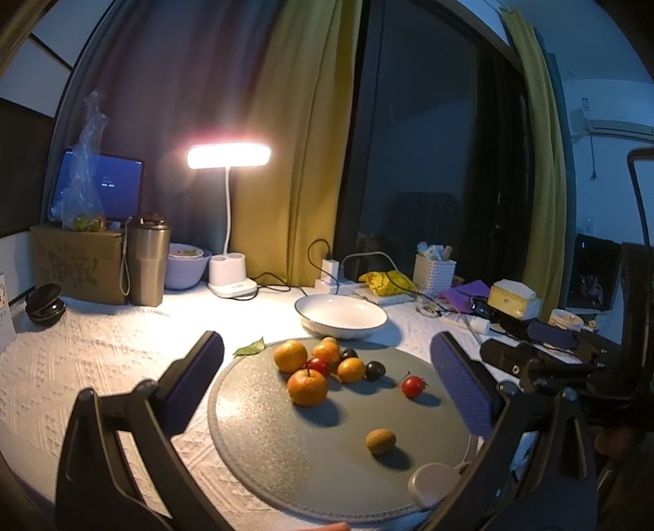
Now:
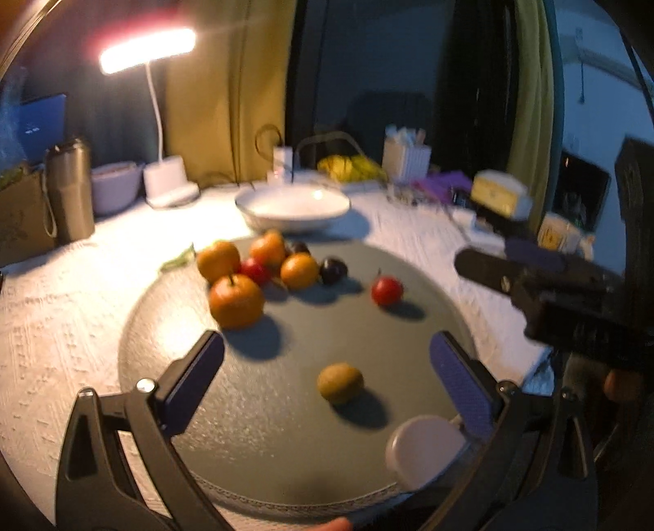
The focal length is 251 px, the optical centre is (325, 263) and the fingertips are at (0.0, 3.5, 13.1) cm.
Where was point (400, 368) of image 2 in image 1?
[420, 436]
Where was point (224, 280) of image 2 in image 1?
[300, 371]
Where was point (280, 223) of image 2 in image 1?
[332, 329]
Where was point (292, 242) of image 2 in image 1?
[344, 348]
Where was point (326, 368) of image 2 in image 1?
[371, 431]
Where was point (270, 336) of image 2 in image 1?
[331, 412]
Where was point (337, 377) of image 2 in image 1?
[379, 435]
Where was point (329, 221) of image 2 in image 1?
[370, 330]
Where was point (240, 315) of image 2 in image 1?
[314, 397]
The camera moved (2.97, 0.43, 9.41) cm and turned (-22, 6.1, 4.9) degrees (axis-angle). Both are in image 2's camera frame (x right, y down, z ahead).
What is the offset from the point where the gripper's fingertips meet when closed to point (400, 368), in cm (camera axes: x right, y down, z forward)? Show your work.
Match in image 1: (420, 436)
Lens distortion: too large to triangulate
Estimated depth: about 16.8 cm
Right of the camera: about 5.5 cm
Down from the camera: about 7.8 cm
Offset = (right, down, depth) - fingertips = (5.5, 7.8, 16.8) - (0.0, 3.5, 13.1) = (5.5, 4.3, 3.7) cm
Is that point where the fingertips would close? no
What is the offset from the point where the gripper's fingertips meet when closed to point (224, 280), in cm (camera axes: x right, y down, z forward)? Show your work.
Match in image 1: (300, 371)
Lens distortion: too large to triangulate
Estimated depth: about 18.2 cm
Right of the camera: about -7.8 cm
Down from the camera: about 1.3 cm
Offset = (right, down, depth) - fingertips = (-7.8, 1.3, 18.2) - (0.0, 3.5, 13.1) = (-7.8, -2.2, 5.1) cm
Is that point where the fingertips would close? no
